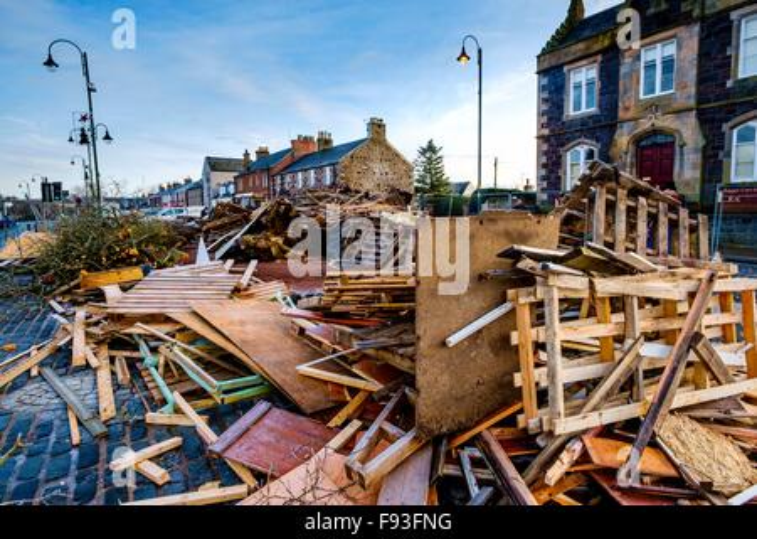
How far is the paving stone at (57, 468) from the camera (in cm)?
325.5
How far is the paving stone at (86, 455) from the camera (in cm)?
340.5
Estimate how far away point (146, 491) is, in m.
2.955
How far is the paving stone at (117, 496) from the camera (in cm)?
291.2
